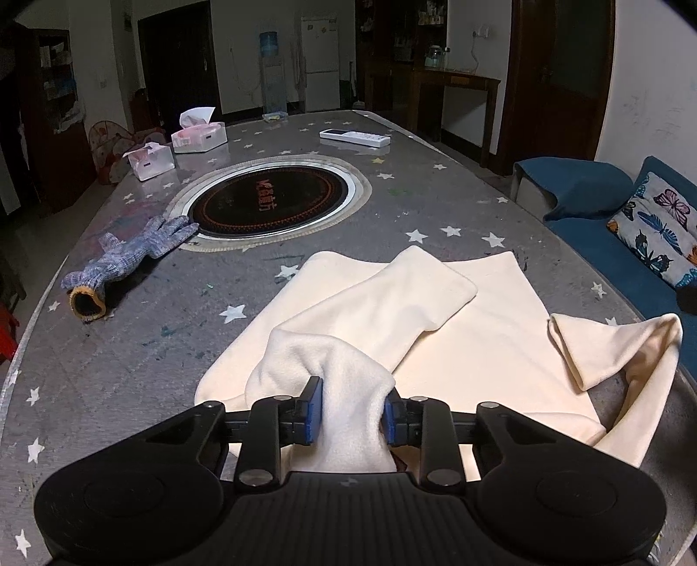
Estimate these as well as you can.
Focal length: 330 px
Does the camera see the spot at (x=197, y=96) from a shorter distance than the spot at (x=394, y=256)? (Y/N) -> N.
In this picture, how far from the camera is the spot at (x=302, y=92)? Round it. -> Approximately 12 feet.
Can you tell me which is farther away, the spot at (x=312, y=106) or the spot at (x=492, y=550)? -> The spot at (x=312, y=106).
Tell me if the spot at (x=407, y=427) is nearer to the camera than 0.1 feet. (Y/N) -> N.
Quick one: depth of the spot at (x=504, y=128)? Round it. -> Approximately 6 feet.
